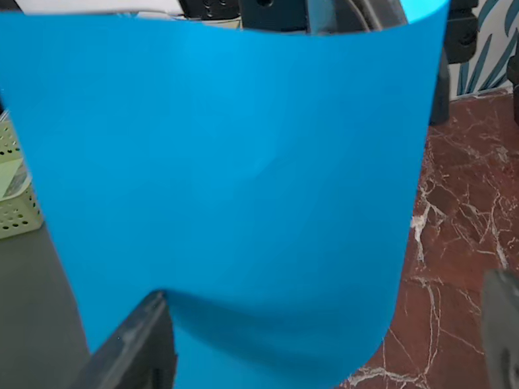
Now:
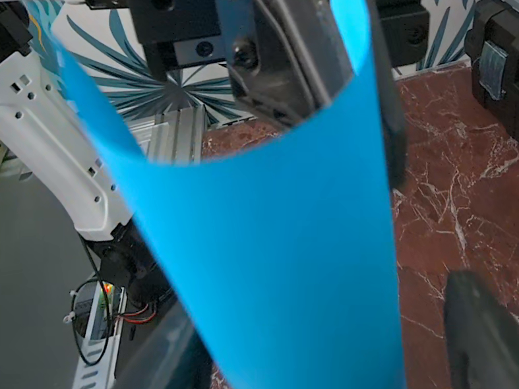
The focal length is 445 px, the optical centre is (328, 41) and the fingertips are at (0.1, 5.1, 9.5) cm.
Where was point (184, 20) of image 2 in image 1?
[279, 15]
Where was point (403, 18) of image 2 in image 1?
[455, 22]
